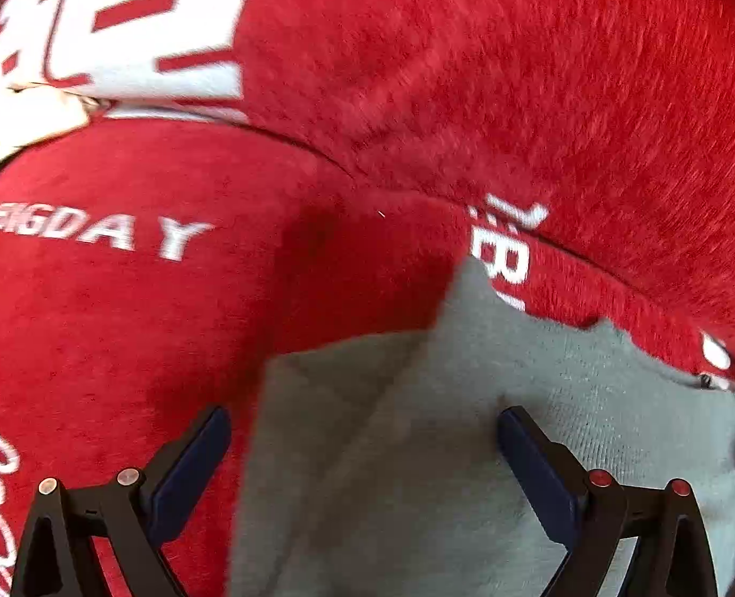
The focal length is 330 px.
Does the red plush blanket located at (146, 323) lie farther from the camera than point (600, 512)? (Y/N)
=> Y
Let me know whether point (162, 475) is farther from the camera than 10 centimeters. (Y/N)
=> N
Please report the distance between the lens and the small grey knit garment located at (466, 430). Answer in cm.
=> 11 centimeters
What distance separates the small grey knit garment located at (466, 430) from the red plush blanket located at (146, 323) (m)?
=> 0.14 meters
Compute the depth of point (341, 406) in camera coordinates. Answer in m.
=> 0.11 meters
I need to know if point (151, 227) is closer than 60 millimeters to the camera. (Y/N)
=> N
